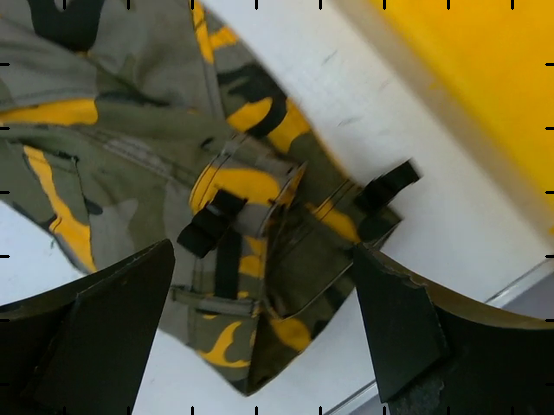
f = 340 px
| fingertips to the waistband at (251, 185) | 5 centimeters |
